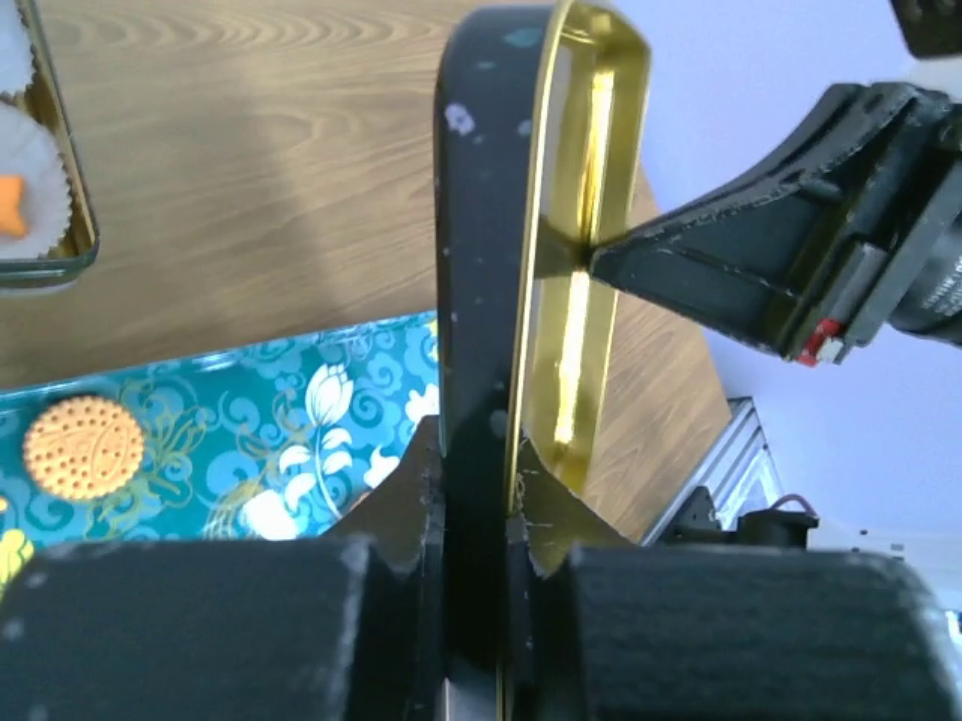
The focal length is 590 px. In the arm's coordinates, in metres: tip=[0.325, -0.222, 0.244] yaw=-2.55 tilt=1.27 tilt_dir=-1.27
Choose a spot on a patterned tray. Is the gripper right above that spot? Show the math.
Patterned tray: at (272, 434)
Going straight down, the gripper lands at: (189, 486)
Gap right in the picture ≈ 0.043 m
Gap up in the picture ≈ 0.032 m
Picture right, in the arm's axes = (cos(yaw), sin(yaw)) = (cos(-2.55), sin(-2.55)) = (-0.830, -0.558)
Picture up, in the arm's axes = (-sin(yaw), cos(yaw)) = (0.558, -0.830)
Move = gap right × picture right + gap up × picture up = 0.043 × (-0.830, -0.558) + 0.032 × (0.558, -0.830) = (-0.018, -0.051) m
Target = tip + move = (0.325, -0.222) + (-0.018, -0.051) = (0.307, -0.273) m
Length of the move = √((-0.018)² + (-0.051)²) = 0.054 m
Lined up (within 0.02 m)? 0.054 ≥ 0.02, so no
